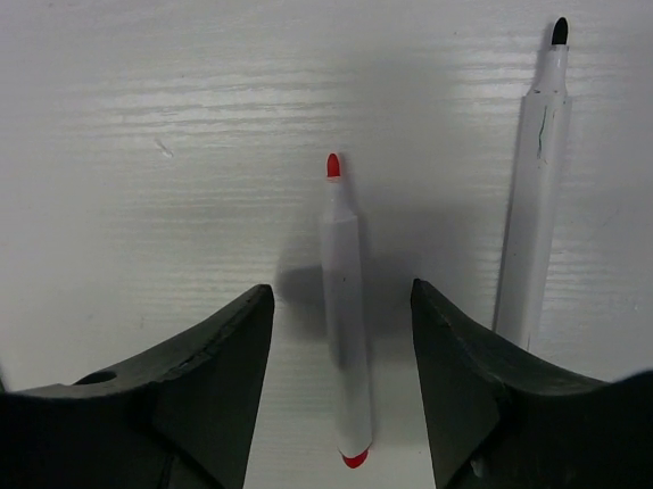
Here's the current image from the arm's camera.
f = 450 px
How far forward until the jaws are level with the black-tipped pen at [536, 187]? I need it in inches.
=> The forward distance from the fingertips along the tool axis to the black-tipped pen at [536, 187] is 0.8 inches.
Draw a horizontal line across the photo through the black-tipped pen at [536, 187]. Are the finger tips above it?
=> No.
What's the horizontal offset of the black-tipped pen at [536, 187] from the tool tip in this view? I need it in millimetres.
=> Seen from the wrist camera, the black-tipped pen at [536, 187] is offset from the fingertips by 61 millimetres right.
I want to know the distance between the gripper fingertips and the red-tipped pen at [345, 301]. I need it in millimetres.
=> The red-tipped pen at [345, 301] sits 4 millimetres from the gripper's fingertips.
